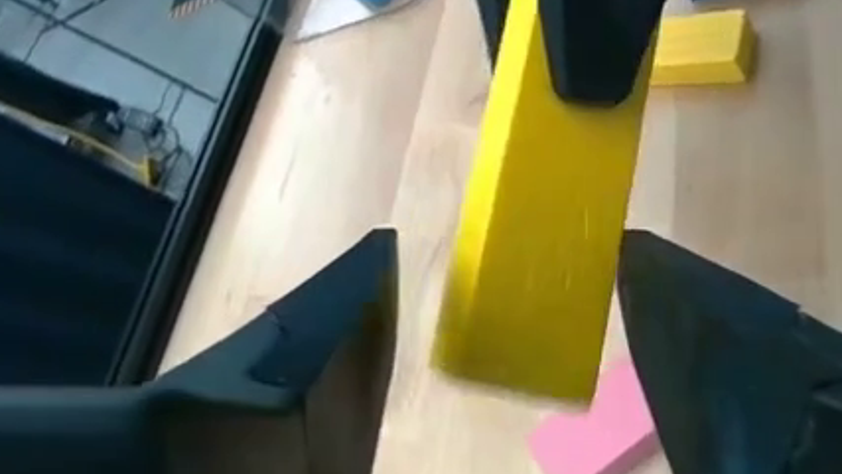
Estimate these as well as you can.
Along the gripper's pointing direction, the pink block at (592, 445) lies ahead of the fingertips by 58 millimeters.
To aim the arm at the pink block at (592, 445), jog it 35 millimeters right and 95 millimeters down.
Distance from the fingertips to the yellow block at (523, 320): 11 millimeters.
